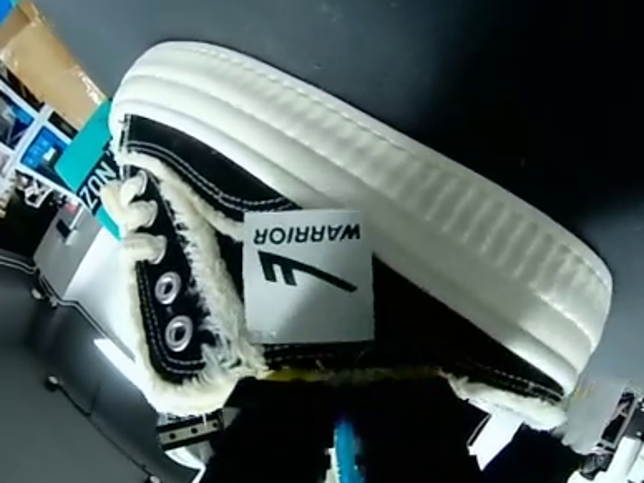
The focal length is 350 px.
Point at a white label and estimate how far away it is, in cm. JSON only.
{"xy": [306, 259], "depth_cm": 9.3}
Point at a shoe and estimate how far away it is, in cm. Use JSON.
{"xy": [490, 297], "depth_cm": 8.3}
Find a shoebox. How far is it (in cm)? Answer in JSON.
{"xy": [85, 165], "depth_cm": 41.6}
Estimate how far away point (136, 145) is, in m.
0.120
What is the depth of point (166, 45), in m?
0.121
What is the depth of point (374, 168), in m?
0.098
